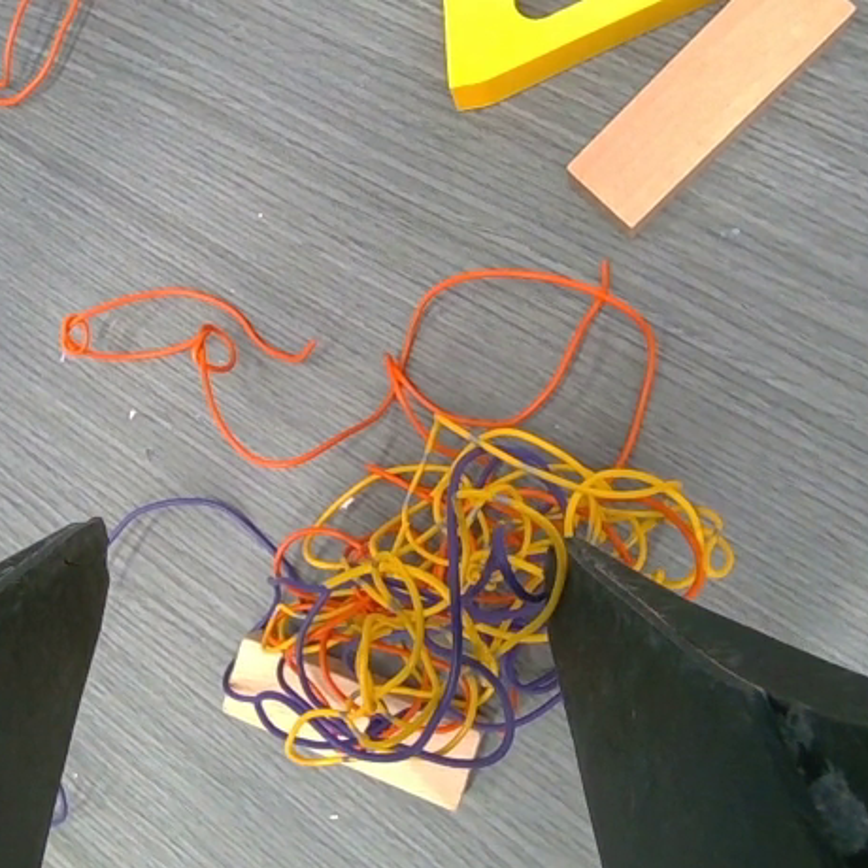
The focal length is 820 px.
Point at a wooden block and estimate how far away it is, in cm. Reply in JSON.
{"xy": [759, 42], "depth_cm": 20.9}
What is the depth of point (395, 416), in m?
0.249
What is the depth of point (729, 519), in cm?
21.9
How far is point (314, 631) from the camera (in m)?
0.233
